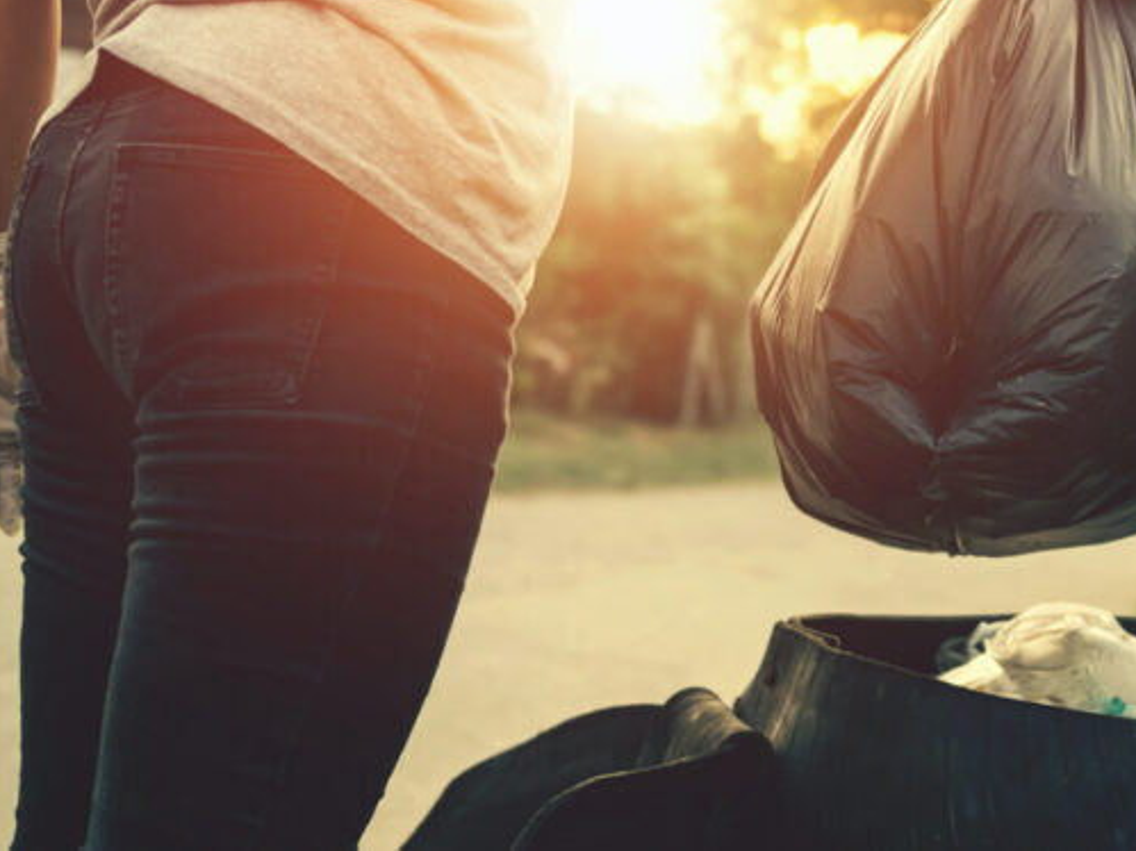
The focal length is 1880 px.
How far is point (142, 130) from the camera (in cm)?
107.6
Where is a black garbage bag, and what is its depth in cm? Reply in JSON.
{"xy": [1018, 260], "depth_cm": 123.4}
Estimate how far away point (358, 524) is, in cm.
106.6
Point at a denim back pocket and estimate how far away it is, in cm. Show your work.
Location: (219, 271)
Endpoints: (201, 408), (235, 146)
Size in pixels = √((235 − 201)² + (408 − 146)²) = 264 px
True size ≈ 15.0 cm
Depth = focal length × true size / size in pixels = 1880 × 15.0 / 264 = 106.8 cm
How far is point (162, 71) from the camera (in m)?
1.07
